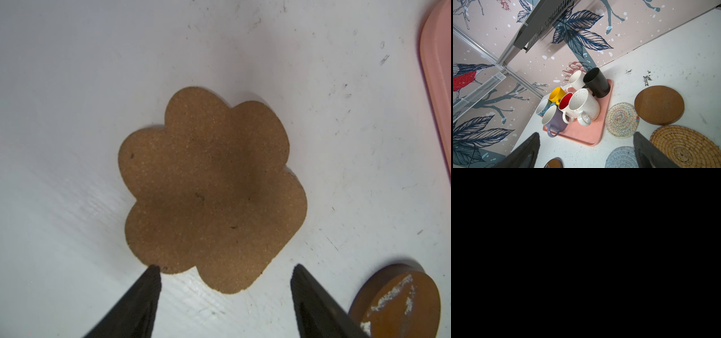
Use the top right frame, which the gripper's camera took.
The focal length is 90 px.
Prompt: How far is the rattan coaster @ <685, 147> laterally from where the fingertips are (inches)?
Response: 7.5 inches to the right or so.

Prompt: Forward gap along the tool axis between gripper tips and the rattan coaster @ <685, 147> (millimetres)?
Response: Around 46 millimetres to go.

